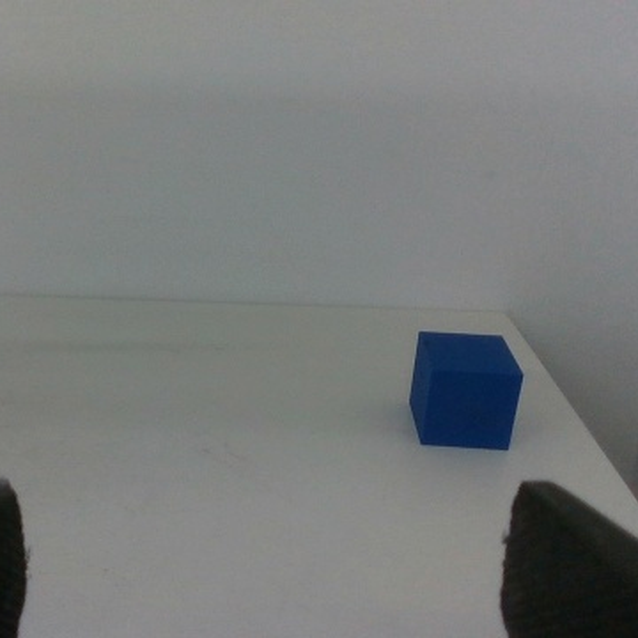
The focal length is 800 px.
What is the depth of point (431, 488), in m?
0.445
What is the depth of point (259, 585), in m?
0.368
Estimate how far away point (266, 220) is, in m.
0.664
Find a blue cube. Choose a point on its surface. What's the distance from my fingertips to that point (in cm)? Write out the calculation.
Where the fingertips would meet: at (264, 539), depth: about 11.9 cm
Blue cube: at (468, 373), depth: about 46.2 cm
Forward = object depth - fingertip depth = 46.2 - 11.9 = 34.3 cm
Right of the fingertips: about 13.9 cm
Down from the fingertips: about -0.3 cm
Total distance = sqrt(forward^2 + right^2 + down^2) = sqrt(34.3^2 + 13.9^2 + (-0.3)^2) = 37.0 cm
